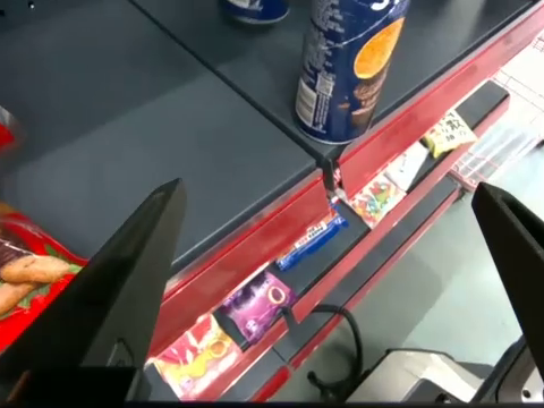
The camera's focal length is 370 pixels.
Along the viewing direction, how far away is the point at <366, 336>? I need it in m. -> 1.118 m
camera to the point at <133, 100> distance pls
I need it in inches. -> 12.5 in
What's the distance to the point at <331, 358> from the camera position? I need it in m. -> 1.069 m
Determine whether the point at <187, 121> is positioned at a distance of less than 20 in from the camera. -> yep
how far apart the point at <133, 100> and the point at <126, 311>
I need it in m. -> 0.271 m
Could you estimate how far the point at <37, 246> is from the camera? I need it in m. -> 0.209 m
